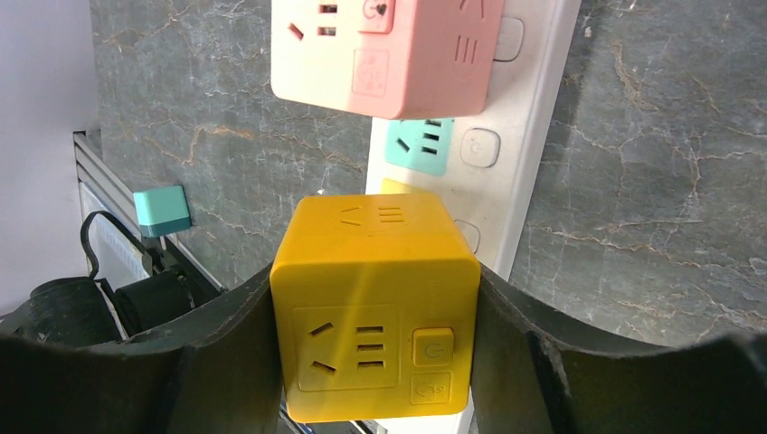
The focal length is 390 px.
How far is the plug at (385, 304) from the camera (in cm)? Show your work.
True size ≈ 5.7 cm
Opposite edges: (274, 311), (477, 300)
Size in pixels = √((477 - 274)² + (311 - 300)²) = 203 px
Depth = focal length · true size / size in pixels = 390 · 5.7 / 203 = 11.0 cm
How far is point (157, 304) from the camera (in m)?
0.382
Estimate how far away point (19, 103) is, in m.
0.482
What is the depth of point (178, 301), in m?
0.395
